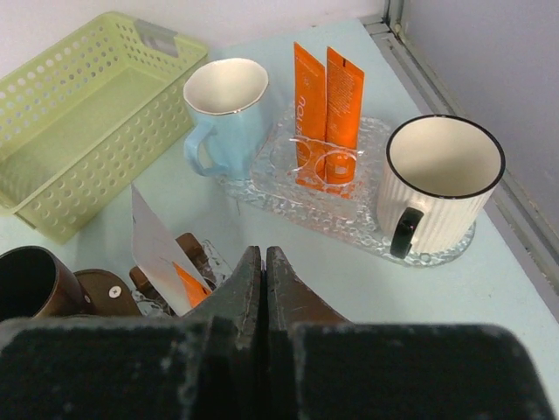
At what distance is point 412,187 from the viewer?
28.5 centimetres

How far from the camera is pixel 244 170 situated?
0.396 metres

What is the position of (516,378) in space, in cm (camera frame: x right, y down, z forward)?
(2.0, 1.4, 3.3)

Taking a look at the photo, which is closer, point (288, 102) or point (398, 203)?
point (398, 203)

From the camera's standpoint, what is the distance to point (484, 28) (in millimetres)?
448

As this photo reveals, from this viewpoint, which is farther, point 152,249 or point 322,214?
point 322,214

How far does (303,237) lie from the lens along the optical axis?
0.384 metres

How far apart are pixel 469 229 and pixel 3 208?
0.438m

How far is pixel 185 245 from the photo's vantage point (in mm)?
301

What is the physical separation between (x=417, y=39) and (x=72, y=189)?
540mm

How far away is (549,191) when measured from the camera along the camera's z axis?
408mm

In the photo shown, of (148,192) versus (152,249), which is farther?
(148,192)

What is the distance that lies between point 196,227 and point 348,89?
0.694 feet

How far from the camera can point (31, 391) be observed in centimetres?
3.1

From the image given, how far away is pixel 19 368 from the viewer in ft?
0.104

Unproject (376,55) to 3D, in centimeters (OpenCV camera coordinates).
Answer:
(13.8, -22.0, 54.0)

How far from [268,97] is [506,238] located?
0.270 m

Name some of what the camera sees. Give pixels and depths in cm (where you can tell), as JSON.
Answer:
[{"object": "blue mug", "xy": [229, 109]}, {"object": "white ribbed mug", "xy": [438, 179], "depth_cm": 34.5}, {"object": "yellow basket", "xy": [67, 122], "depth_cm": 51.8}, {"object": "white tube", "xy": [153, 237], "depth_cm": 19.9}, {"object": "glass dish", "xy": [329, 213]}]
